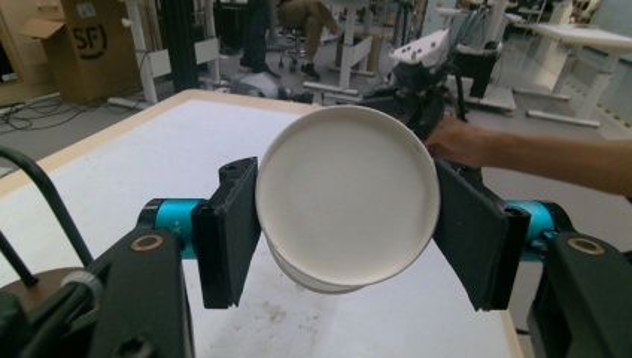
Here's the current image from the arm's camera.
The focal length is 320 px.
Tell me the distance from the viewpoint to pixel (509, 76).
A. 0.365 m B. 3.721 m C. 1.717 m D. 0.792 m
B
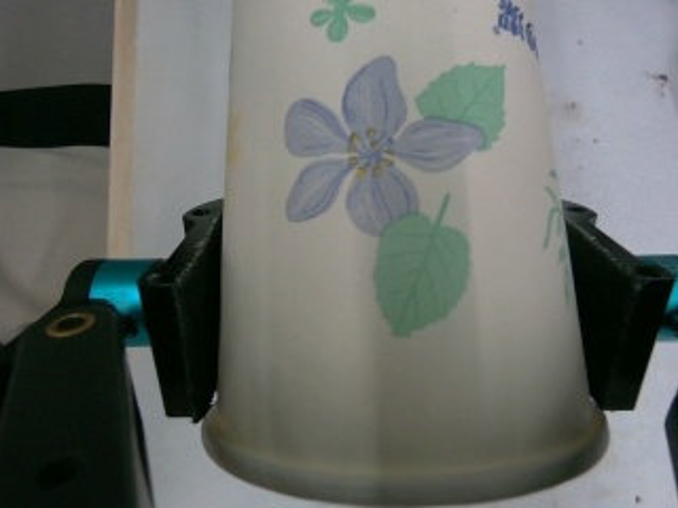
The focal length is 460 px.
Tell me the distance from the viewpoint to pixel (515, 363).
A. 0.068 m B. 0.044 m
A
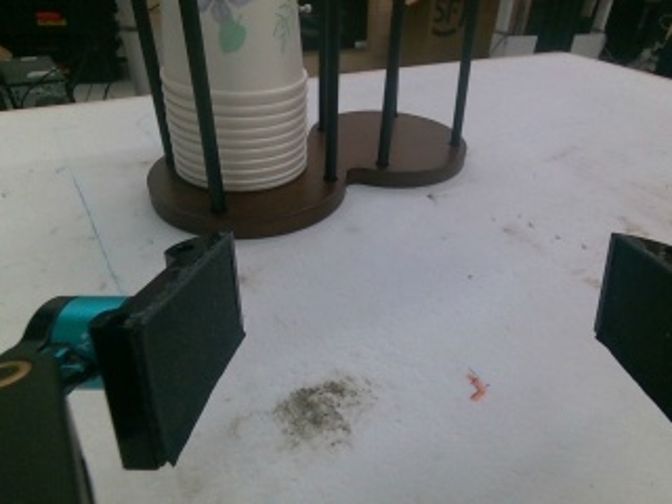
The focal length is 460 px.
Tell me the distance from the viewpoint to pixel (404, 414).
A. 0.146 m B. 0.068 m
A
